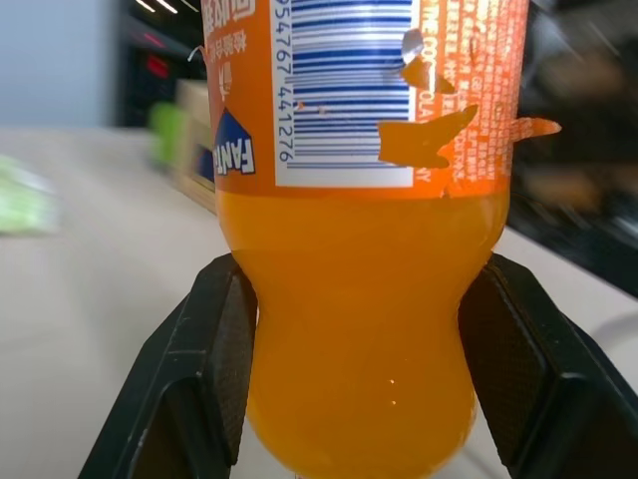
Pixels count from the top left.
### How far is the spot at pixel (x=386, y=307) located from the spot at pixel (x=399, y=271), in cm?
roughly 0.9cm

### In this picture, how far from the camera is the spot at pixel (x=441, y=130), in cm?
roughly 6.0cm

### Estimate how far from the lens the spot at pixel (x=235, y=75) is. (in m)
roughly 0.065m

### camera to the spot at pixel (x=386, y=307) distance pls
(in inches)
roughly 2.8in

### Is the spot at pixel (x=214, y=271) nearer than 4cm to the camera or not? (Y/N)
N

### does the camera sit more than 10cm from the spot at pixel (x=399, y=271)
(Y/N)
N

